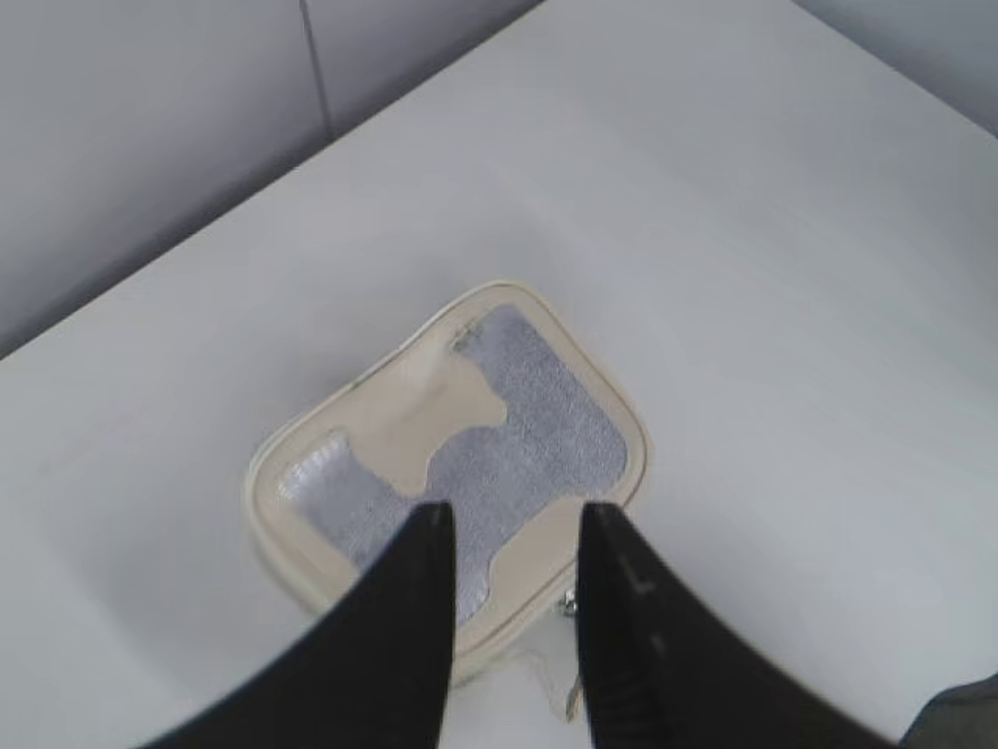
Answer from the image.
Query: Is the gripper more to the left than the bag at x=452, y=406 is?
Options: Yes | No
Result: No
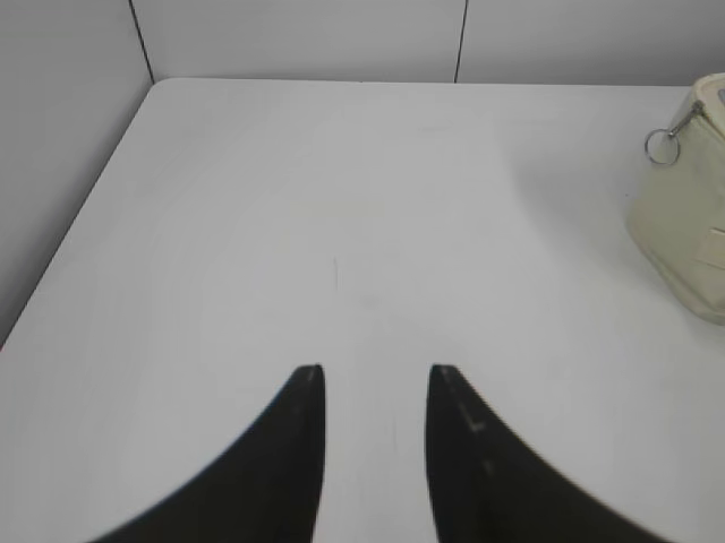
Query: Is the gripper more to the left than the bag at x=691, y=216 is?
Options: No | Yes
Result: Yes
